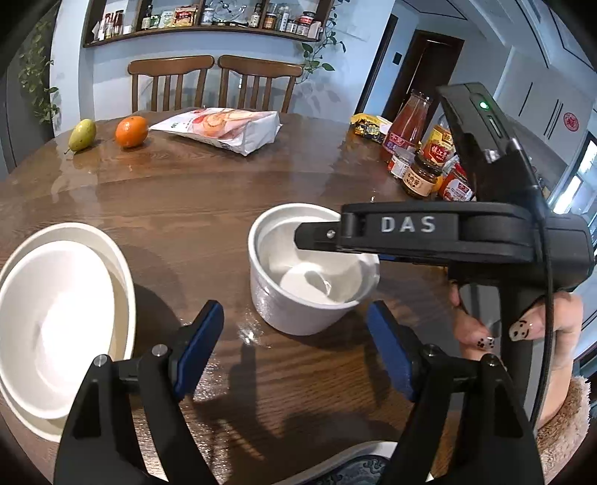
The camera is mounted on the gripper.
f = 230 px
<question>the point at (414, 231) or the point at (372, 169) nearer to camera</question>
<answer>Of the point at (414, 231) and the point at (372, 169), the lower depth value goes to the point at (414, 231).</answer>
<question>What's the straight distance from the point at (342, 349) over to the point at (372, 169)? A rough figure will do.</question>
<answer>A straight line from the point at (342, 349) to the point at (372, 169) would be 344 mm long.</answer>
<question>Which is at a greater distance from the camera, the point at (342, 349) or the point at (255, 124)?</question>
<answer>Depth comparison of the point at (342, 349) and the point at (255, 124): the farther is the point at (255, 124).</answer>
<question>Distance from the point at (309, 363) to the point at (377, 109)? A rough figure will do.</question>
<answer>As the crow flies, the point at (377, 109) to the point at (309, 363) is 3547 mm.</answer>
<question>If I'm looking through this camera, how far away is the point at (377, 109)? A rough figure will do.</question>
<answer>The z-distance from the camera to the point at (377, 109) is 2802 mm.</answer>
<question>From the camera's point of view, how much farther is the point at (338, 128) than the point at (309, 363)? A rough figure will do.</question>
<answer>The camera's distance to the point at (338, 128) is greater than its distance to the point at (309, 363) by 407 mm.</answer>
<question>What is the direct line distance between the point at (338, 128) and the point at (255, 124)? A rough figure will do.</question>
<answer>The point at (338, 128) and the point at (255, 124) sit about 345 mm from each other.</answer>
